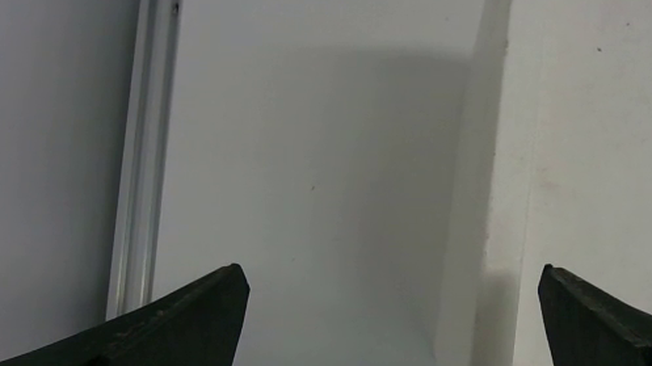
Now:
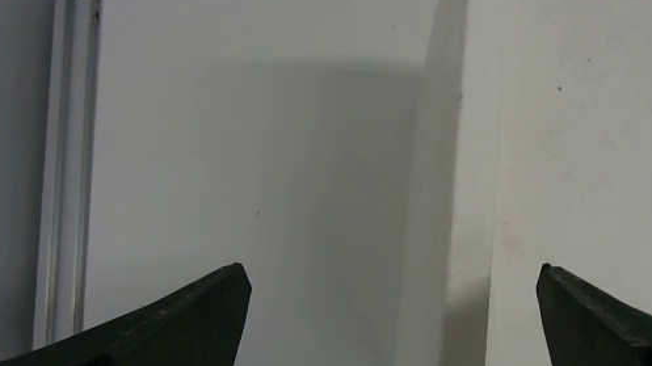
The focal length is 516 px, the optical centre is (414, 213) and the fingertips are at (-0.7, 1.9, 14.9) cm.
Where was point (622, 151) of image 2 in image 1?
out of view
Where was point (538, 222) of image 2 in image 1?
[576, 170]
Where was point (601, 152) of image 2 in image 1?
[637, 109]
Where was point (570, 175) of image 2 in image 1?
[606, 128]
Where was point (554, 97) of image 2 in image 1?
[594, 57]
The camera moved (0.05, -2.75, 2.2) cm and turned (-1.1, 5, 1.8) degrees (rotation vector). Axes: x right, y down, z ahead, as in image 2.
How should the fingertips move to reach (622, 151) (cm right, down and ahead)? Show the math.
Same point in image 1: out of view, so can't triangulate
Depth by eye ≈ 20.3 cm
Right of the camera = (x - centre x) · depth / focal length = (622 - 414) · 20.3 / 516 = 8.2 cm
Down from the camera = (y - centre y) · depth / focal length = (151 - 213) · 20.3 / 516 = -2.4 cm
From the fingertips = (right, down, depth) - fingertips = (8.2, -2.4, 20.3) - (-0.7, 1.9, 14.9) = (8.9, -4.3, 5.4) cm
Between the fingers? no
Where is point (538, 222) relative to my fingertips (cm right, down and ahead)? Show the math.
Same point in image 1: (576, 170)
Lens distortion: small
With the camera's turn undone = (576, 170) rotated by (1.1, -5, -1.8) degrees = (526, 157)
Shift in y = 157 - 222 = -65 px
Pixels from centre = 157 - 213 = -56 px
Depth = (focal length · move down - pixels from centre · move ahead) / shift = (516 · (-2.75) - (-56) · 2.2) / (-65) = (-1419 - (-123.2)) / (-65) = -1295.8 / (-65) = 19.9 cm
Right of the camera = (x - centre x) · depth / focal length = (538 - 414) · 19.9 / 516 = 4.8 cm
Down from the camera = (y - centre y) · depth / focal length = (222 - 213) · 19.9 / 516 = 0.3 cm
From the fingertips = (right, down, depth) - fingertips = (4.8, 0.3, 19.9) - (-0.7, 1.9, 14.9) = (5.5, -1.6, 5.0) cm
Between the fingers? no
